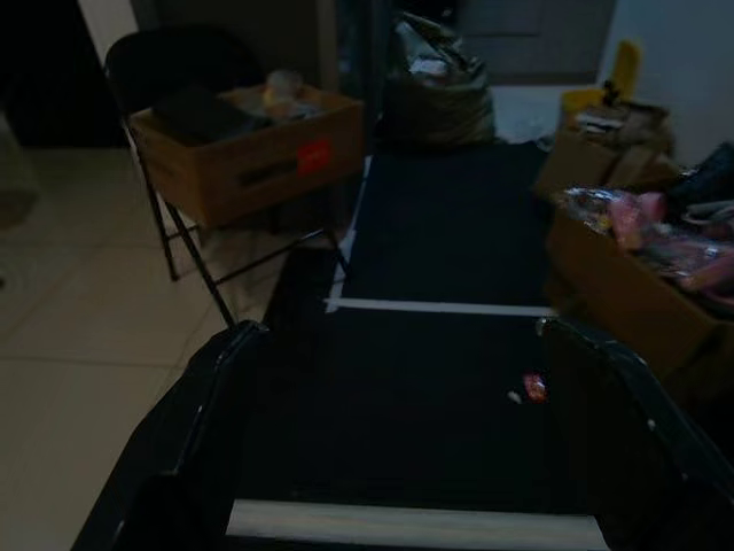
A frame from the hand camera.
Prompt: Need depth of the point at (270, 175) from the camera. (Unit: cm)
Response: 103.2 cm

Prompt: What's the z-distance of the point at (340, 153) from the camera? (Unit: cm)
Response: 114.3 cm

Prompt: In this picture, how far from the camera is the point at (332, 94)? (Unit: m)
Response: 1.189 m

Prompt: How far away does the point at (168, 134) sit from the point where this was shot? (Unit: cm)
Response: 111.1 cm

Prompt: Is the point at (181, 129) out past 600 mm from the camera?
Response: yes

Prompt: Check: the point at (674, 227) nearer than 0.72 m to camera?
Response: no

